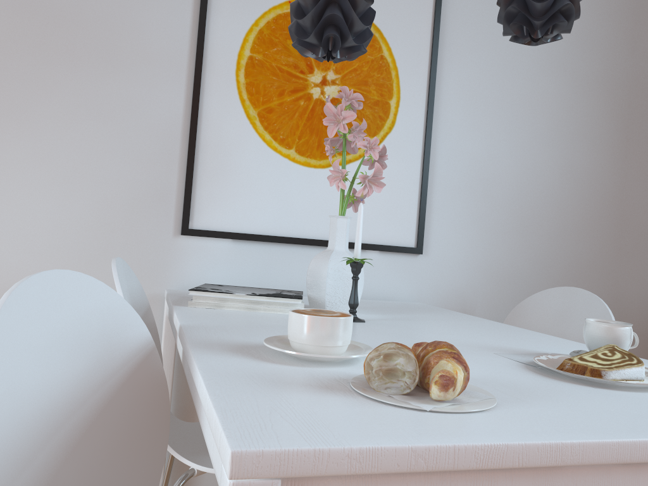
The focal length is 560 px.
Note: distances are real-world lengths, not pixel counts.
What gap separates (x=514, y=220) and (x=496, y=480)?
5.38 ft

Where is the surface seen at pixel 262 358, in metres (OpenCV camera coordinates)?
(-0.06, 0.17, 0.77)

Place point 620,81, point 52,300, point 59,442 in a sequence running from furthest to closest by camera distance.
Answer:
point 620,81 > point 52,300 > point 59,442

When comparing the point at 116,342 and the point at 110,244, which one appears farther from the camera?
the point at 110,244

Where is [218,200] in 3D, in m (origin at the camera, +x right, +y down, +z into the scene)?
(-0.27, -0.11, 1.70)

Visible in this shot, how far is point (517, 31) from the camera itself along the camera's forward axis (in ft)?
4.05

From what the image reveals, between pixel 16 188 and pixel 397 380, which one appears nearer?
pixel 397 380

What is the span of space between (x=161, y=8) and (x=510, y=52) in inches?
47.6

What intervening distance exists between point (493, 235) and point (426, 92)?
0.55 m

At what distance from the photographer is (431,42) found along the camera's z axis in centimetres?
190

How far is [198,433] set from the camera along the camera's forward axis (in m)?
1.40

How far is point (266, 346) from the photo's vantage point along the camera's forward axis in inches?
34.0

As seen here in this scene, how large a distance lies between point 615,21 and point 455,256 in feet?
3.68

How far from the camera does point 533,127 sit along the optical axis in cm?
203

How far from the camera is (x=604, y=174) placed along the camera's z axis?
2.12 meters

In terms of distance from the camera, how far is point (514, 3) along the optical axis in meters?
1.20

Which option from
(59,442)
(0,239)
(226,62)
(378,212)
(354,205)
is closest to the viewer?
(59,442)

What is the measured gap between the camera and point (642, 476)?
1.80 ft

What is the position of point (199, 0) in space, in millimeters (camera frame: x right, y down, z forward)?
(-325, -713, 1695)

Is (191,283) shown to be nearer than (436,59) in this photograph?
Yes

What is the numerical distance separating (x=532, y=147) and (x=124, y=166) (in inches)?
55.5

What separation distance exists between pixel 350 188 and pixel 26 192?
0.91m

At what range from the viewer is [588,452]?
52 cm
